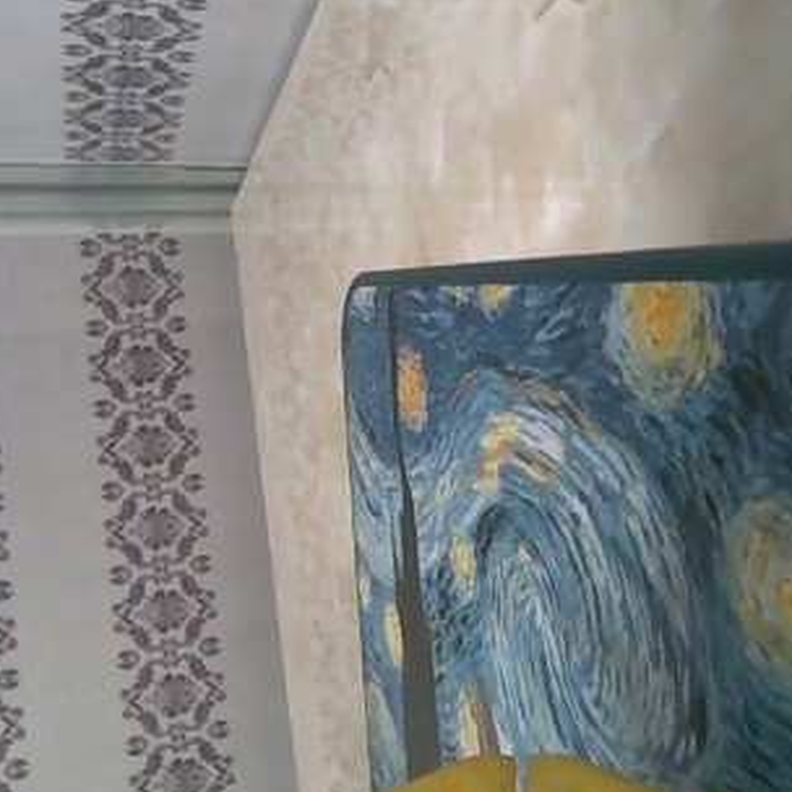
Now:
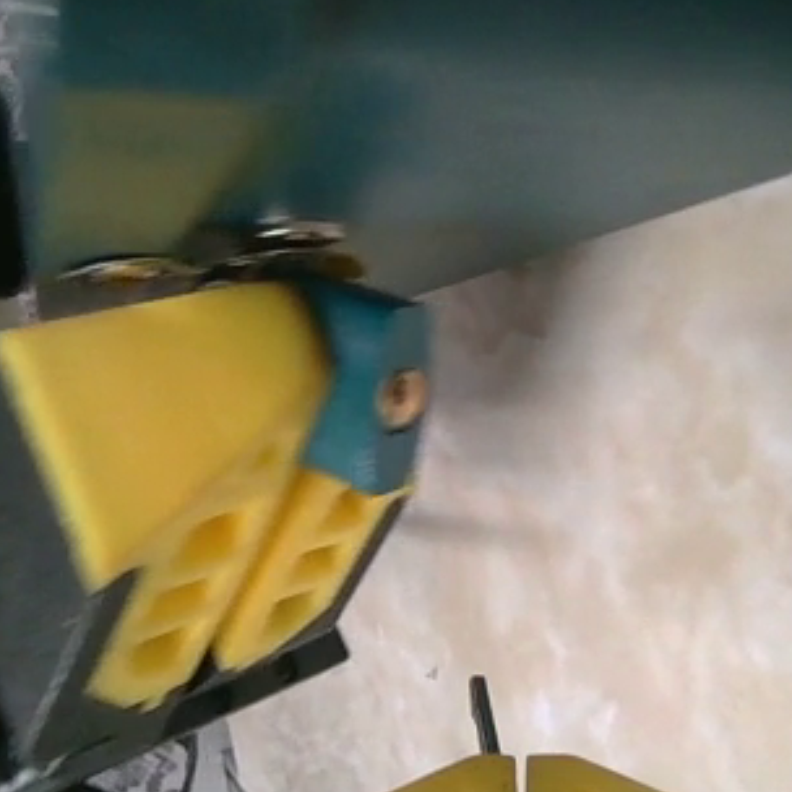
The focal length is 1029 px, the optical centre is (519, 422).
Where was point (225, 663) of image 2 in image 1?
out of view
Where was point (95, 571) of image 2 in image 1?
out of view
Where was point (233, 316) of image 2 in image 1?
out of view
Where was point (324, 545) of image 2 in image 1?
out of view
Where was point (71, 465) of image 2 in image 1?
out of view
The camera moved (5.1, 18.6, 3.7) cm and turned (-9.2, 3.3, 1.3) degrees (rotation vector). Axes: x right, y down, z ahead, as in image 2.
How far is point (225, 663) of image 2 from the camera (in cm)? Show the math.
In image 1: out of view, so can't triangulate
Estimated depth ≈ 15.8 cm
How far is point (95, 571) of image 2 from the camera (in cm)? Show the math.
In image 1: out of view, so can't triangulate
Estimated depth ≈ 11.9 cm
